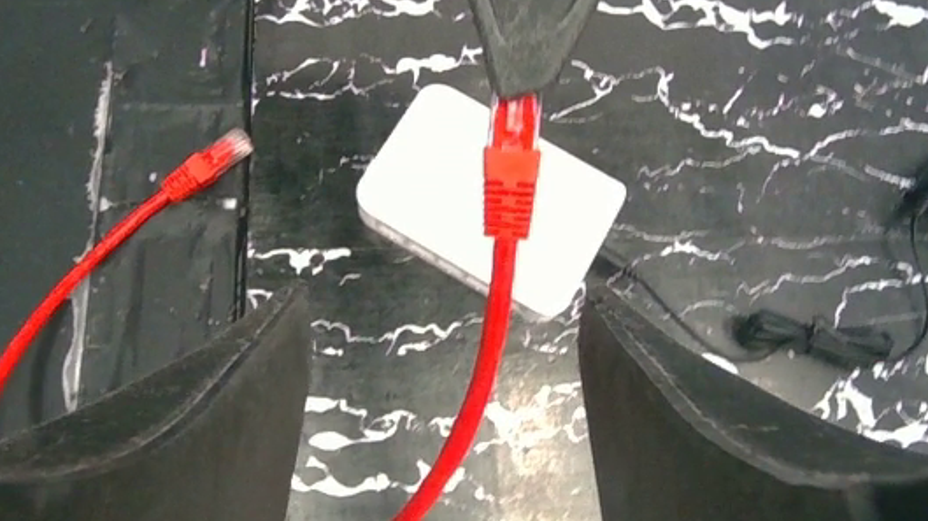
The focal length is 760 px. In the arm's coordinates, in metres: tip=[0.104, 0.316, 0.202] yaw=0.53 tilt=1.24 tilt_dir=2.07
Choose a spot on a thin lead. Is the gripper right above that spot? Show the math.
Thin lead: at (921, 274)
Spot straight below the gripper: (386, 399)
Offset right in the picture ≈ 0.254 m
Offset up in the picture ≈ 0.058 m
Picture right, in the arm's axes = (cos(yaw), sin(yaw)) = (cos(0.53), sin(0.53)) = (0.863, 0.506)
Picture up, in the arm's axes = (-sin(yaw), cos(yaw)) = (-0.506, 0.863)
Move = offset right * picture right + offset up * picture up = 0.254 * (0.863, 0.506) + 0.058 * (-0.506, 0.863) = (0.190, 0.179) m
Goal = tip + move = (0.104, 0.316) + (0.190, 0.179) = (0.294, 0.495) m
Distance to move = sqrt(0.190^2 + 0.179^2) = 0.261 m
Lined up (within 0.02 m)? 0.261 >= 0.02, so no
